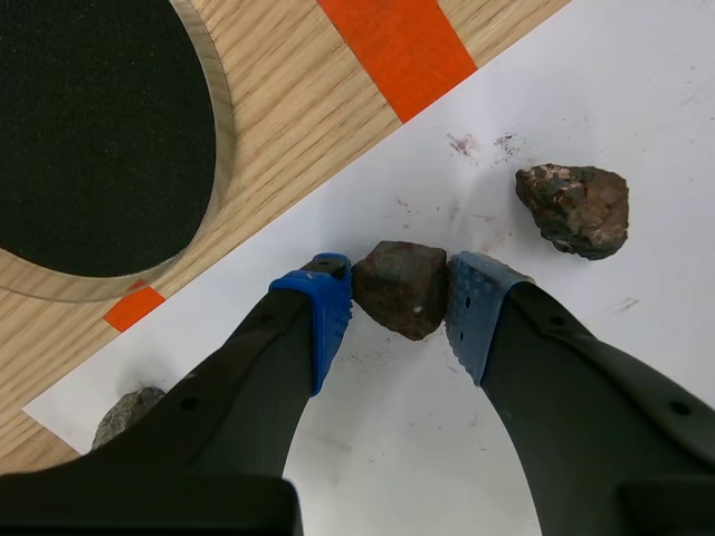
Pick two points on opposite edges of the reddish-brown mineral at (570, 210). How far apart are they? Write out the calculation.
True span ≈ 1.9 cm
Edge pixels: (567, 253), (574, 167)
Span in pixels = √((574 − 567)² + (253 − 167)²) = 86 px
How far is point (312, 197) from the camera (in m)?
0.11
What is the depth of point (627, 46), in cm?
9.3
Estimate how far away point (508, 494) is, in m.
0.15
